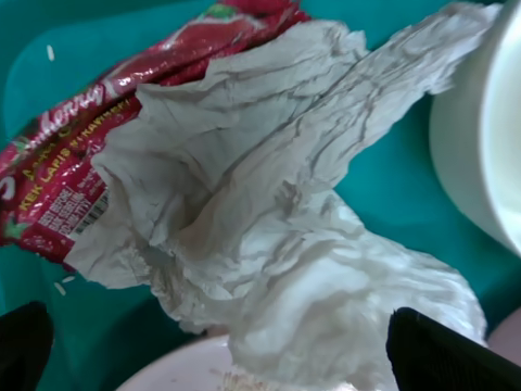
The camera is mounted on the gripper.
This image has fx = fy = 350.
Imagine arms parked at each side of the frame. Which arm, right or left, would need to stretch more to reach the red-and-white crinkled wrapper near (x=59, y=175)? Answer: Right.
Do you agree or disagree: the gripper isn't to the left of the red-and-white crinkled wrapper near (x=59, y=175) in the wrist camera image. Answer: Agree.
